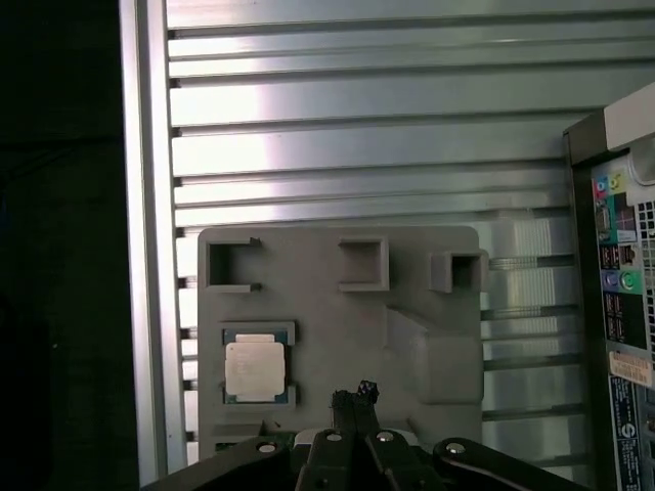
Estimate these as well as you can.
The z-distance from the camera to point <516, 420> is 12.6 in.
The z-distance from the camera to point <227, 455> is 4.0 in.
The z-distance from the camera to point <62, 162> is 45.3 in.
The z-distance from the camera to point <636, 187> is 10.5 in.
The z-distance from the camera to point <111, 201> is 45.3 in.
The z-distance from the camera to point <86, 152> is 45.3 in.
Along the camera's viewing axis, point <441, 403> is 6.9 in out.
